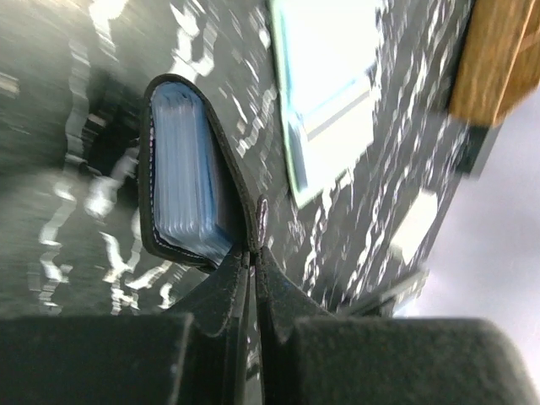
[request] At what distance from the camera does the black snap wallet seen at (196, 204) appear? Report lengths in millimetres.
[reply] The camera is 132 millimetres from the black snap wallet seen at (196, 204).
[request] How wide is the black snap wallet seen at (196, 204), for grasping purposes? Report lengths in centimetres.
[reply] It's about 3.8 centimetres across.
